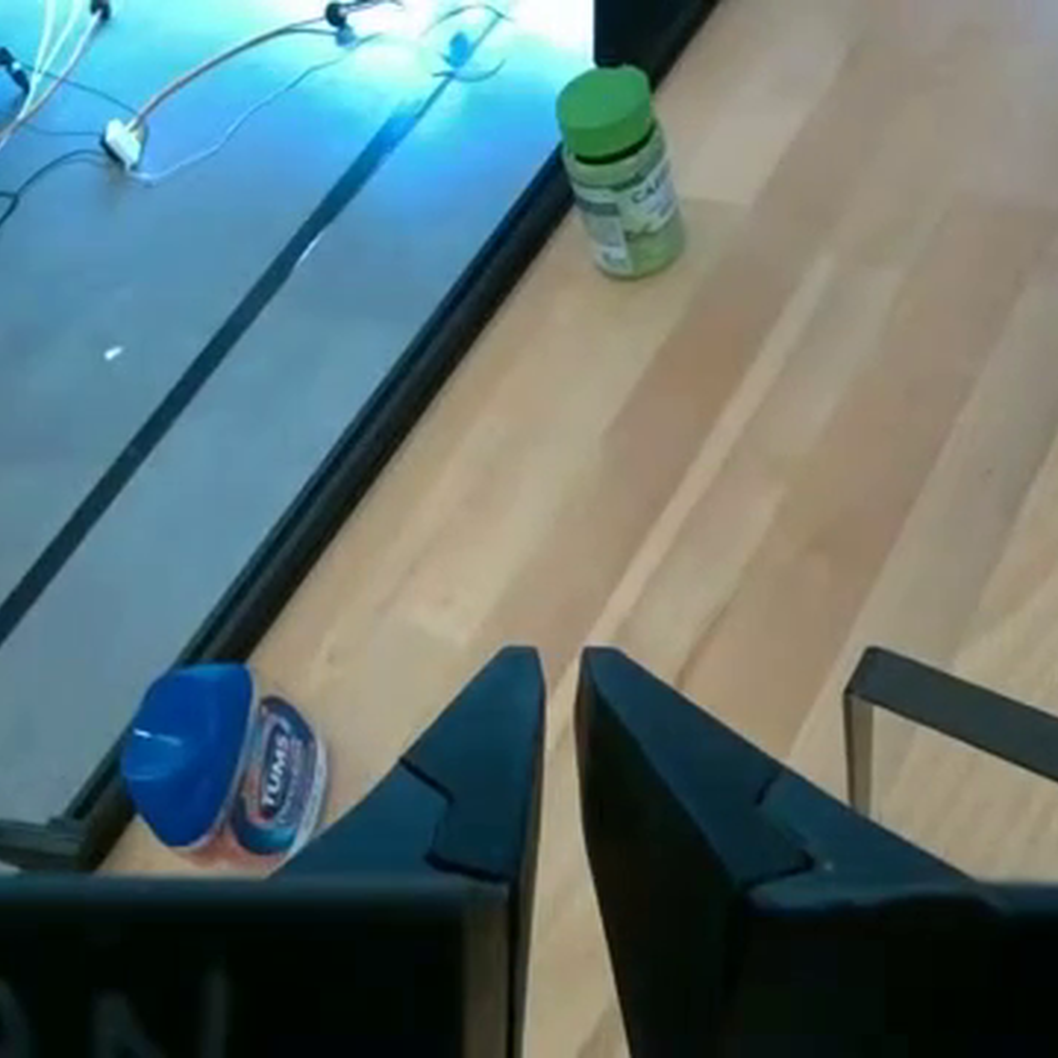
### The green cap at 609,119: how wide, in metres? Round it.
0.04 metres

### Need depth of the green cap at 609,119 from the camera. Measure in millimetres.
431 millimetres

